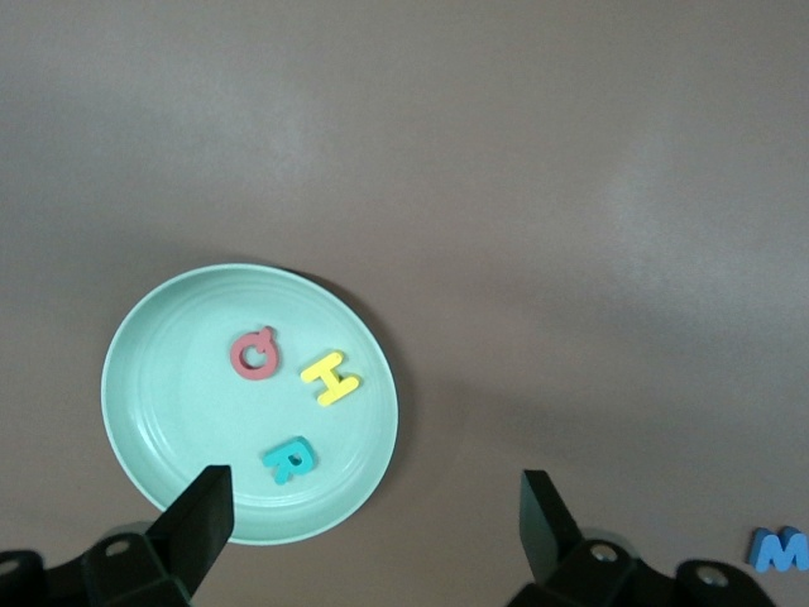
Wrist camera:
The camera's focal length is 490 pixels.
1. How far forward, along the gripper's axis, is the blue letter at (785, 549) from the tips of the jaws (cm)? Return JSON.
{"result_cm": 18.0}
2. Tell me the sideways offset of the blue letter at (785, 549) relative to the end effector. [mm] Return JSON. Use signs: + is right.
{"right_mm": 284}
